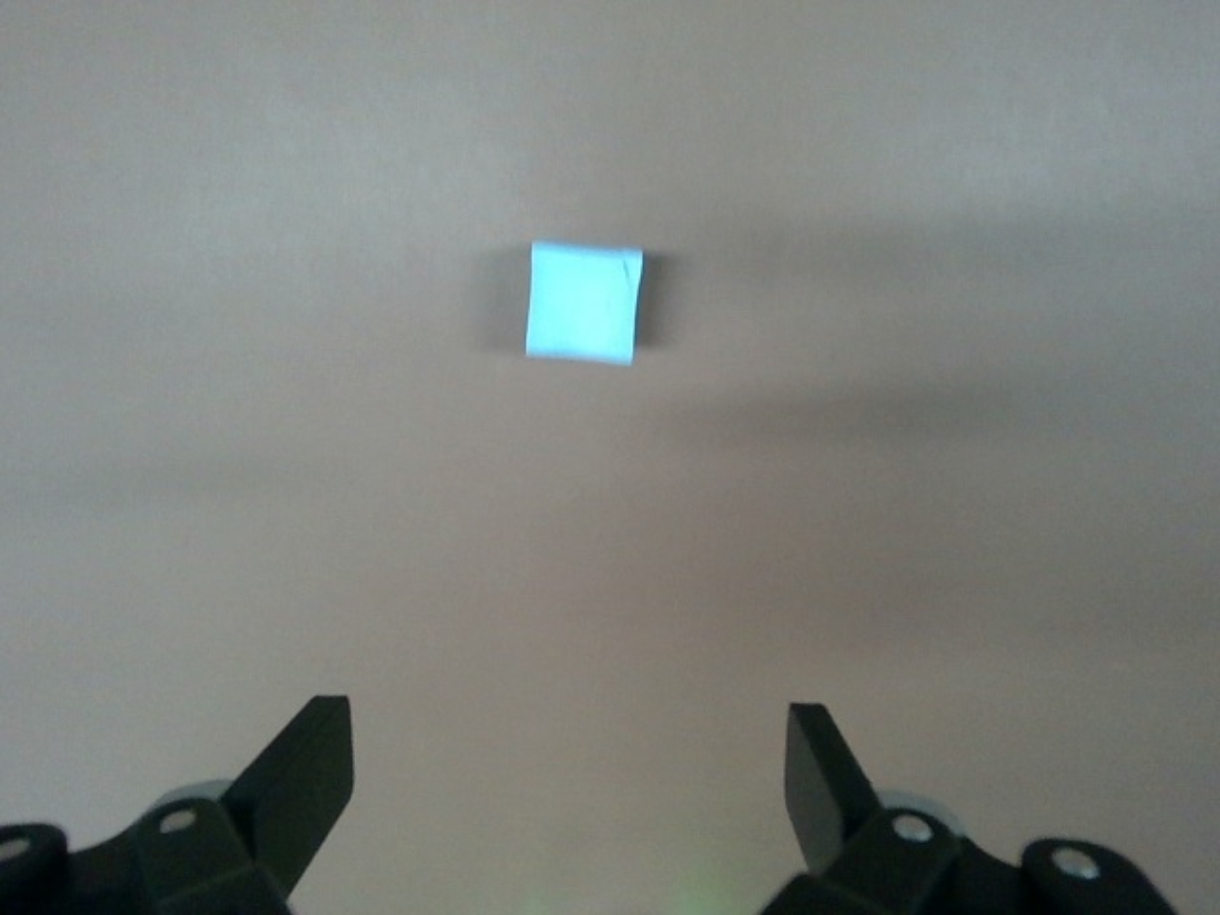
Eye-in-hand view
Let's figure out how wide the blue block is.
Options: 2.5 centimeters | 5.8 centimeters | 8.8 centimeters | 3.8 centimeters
5.8 centimeters
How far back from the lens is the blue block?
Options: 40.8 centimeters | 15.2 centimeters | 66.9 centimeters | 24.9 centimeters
40.8 centimeters
